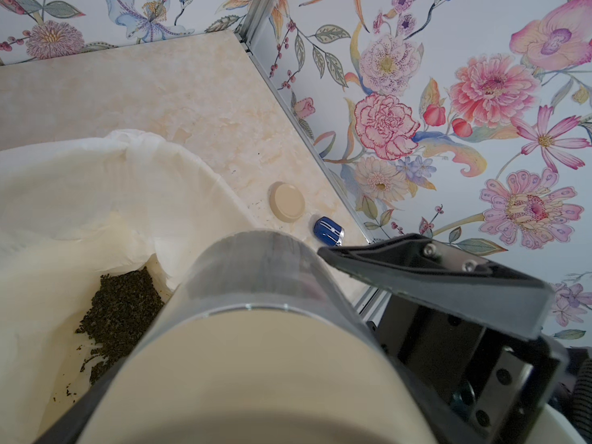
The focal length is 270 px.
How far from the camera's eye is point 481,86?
20.44 inches

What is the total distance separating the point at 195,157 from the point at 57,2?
434mm

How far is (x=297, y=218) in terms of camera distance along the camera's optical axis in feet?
2.033

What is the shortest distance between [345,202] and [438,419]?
71.3 cm

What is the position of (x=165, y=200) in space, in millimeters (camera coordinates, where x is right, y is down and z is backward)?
(-115, -18, -224)

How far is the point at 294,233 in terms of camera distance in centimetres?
61.0

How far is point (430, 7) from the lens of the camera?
1.672ft

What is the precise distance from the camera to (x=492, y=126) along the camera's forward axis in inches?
21.13

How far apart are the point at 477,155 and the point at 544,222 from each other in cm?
15.9

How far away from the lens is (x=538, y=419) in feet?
0.426

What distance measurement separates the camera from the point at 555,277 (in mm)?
590

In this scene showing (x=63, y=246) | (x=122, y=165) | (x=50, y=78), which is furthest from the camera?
(x=50, y=78)

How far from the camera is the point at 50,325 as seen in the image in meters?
0.279

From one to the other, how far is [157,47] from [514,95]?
68.4cm

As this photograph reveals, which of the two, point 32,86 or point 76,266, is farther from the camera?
point 32,86

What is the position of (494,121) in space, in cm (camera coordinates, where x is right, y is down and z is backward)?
(34.7, -16.8, -53.2)

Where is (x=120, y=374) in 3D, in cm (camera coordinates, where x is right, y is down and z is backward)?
(-3.9, 3.2, -5.6)

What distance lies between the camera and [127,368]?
5.6 cm

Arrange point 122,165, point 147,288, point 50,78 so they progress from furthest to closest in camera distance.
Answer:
point 50,78 → point 147,288 → point 122,165

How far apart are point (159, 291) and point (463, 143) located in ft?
2.021

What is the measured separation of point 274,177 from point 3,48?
0.509m

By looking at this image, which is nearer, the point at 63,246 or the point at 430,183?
the point at 63,246
